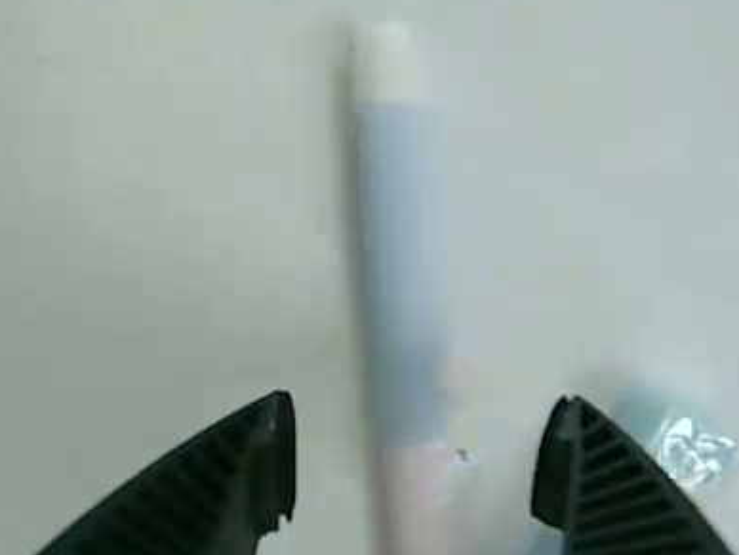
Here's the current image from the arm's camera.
The pen at (400, 258) vs the point at (200, 460): how much deeper into the scene is the first? Roughly is fine.
=> about 4 centimeters
What distance is the point at (736, 456) from the camera at? Roughly is fine.
=> about 16 centimeters
Check whether the distance from the camera to the point at (271, 130) exceeds 40 centimeters. (Y/N)
=> N
What is the distance between the camera and the point at (701, 201)? Roughly is fine.
=> about 16 centimeters
Need depth of the point at (275, 86) from the camera. Roughly is fine.
=> about 16 centimeters
Quick check: how far is the point at (330, 319) from the pen at (400, 258)? Roughly is fine.
=> about 2 centimeters
